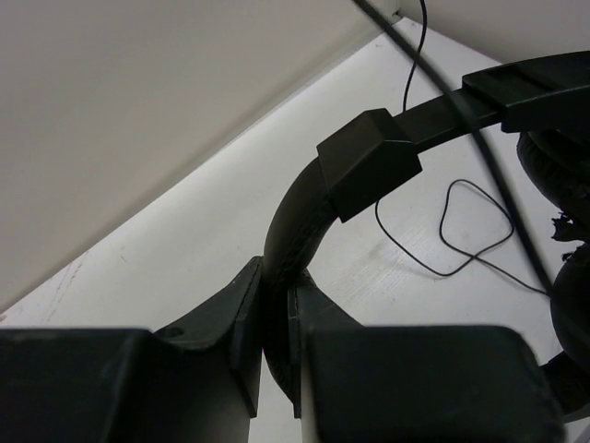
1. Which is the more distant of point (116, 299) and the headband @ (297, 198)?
point (116, 299)
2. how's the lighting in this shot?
It's fairly dim, and the black parts lose a lot of detail.
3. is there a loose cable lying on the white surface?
Yes, a thin black cable is lying there in a loose loop.
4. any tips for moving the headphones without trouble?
Lift them slowly and keep the thin cable from snagging.
